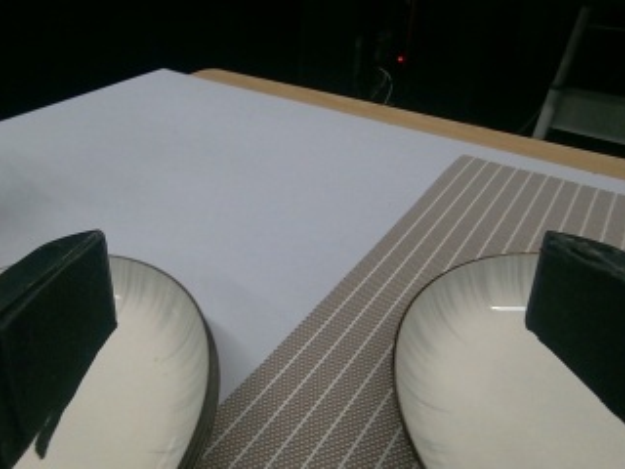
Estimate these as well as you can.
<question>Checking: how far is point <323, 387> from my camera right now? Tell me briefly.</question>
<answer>From the lens, point <323, 387> is about 214 mm away.</answer>
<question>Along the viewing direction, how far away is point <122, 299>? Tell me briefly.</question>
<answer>Along the camera's viewing axis, point <122, 299> is 228 mm out.</answer>
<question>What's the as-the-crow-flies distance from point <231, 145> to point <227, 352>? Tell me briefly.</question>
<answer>The direct distance between point <231, 145> and point <227, 352> works out to 264 mm.</answer>
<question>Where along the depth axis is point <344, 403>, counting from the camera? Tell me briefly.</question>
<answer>In camera coordinates, point <344, 403> has a depth of 207 mm.</answer>
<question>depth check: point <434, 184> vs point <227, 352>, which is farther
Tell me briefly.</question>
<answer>When point <434, 184> and point <227, 352> are compared by camera distance, the farther is point <434, 184>.</answer>
